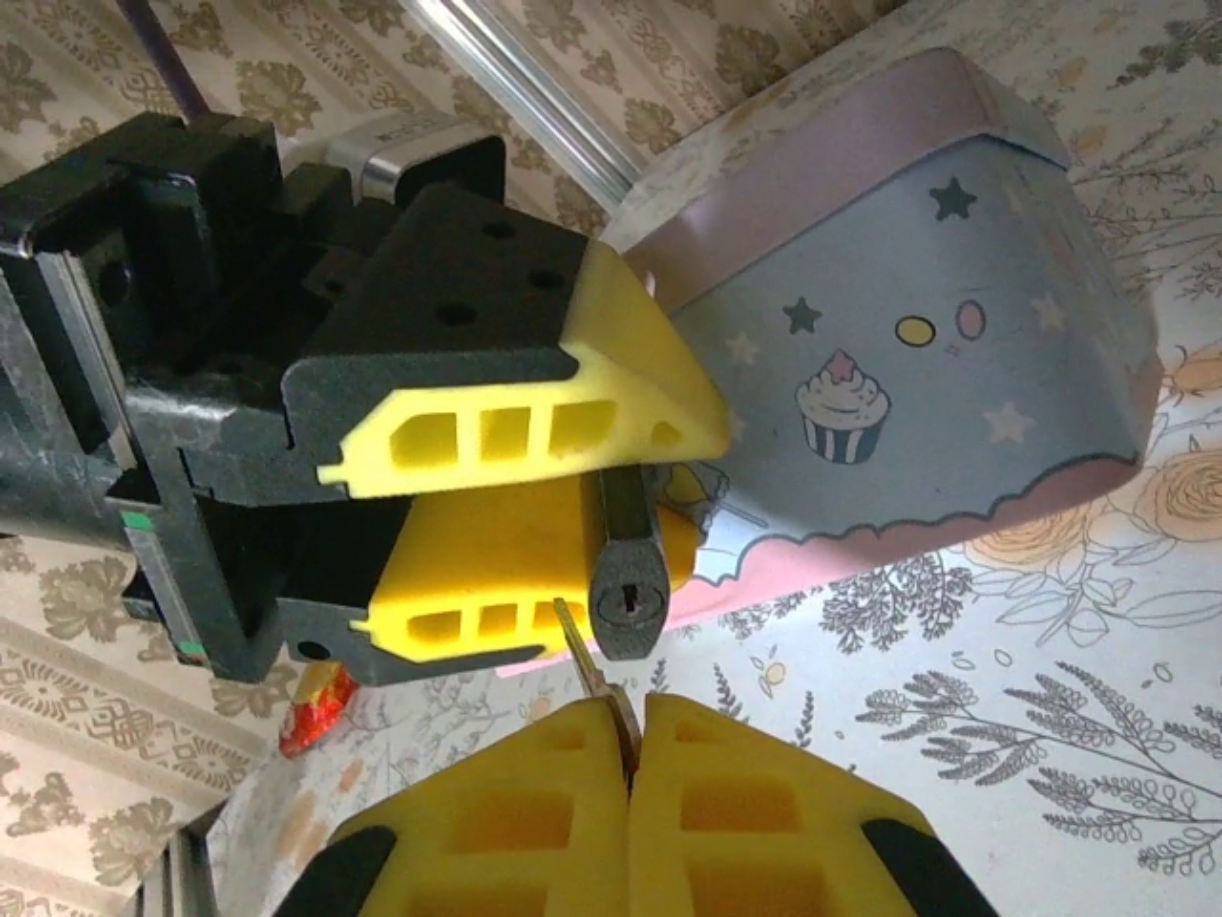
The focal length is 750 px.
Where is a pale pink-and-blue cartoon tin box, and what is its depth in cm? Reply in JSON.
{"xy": [902, 304], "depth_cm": 12.1}
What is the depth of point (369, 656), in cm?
13.8
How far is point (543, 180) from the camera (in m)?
0.783
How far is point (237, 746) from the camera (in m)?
0.620
